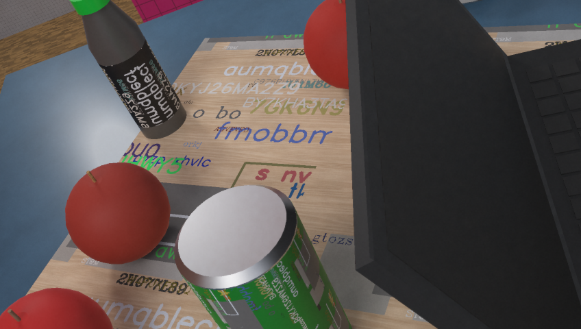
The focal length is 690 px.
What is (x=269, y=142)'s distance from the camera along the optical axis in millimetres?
575

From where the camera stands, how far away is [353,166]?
0.854ft

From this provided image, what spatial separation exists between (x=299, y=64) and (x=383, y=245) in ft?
1.40

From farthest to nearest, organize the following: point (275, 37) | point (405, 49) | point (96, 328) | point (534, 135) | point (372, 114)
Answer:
point (275, 37) > point (534, 135) > point (96, 328) > point (405, 49) > point (372, 114)

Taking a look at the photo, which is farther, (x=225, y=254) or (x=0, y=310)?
(x=0, y=310)

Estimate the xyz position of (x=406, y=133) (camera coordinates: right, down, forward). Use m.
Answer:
(0.050, -0.013, 0.298)

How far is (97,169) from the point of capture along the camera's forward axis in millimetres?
506

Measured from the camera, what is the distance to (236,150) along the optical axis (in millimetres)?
582

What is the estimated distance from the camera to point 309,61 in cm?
56.6

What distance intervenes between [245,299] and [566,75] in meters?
0.31

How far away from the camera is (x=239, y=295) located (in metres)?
0.33

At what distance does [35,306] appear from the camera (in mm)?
421

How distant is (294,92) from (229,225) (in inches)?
11.22

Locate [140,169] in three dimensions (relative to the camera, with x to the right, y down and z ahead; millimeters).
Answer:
(-111, 4, 508)

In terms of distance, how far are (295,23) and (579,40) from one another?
27.9 cm

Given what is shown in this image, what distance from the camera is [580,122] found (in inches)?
18.28

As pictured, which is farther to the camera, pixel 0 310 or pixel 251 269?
pixel 0 310

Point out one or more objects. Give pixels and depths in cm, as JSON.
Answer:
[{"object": "bottle", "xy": [131, 68], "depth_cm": 57.6}]
